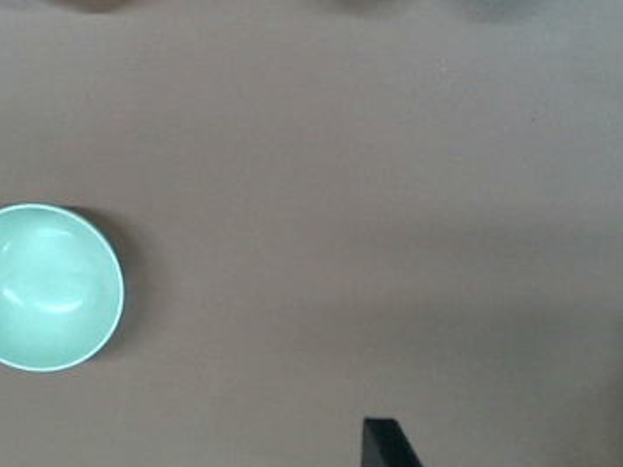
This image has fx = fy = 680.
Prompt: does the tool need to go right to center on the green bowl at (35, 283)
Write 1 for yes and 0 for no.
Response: 0

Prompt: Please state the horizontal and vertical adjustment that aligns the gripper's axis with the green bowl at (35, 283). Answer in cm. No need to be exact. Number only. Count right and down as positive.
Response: (-13, 7)

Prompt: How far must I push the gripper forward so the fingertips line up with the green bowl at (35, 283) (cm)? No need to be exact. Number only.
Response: 40

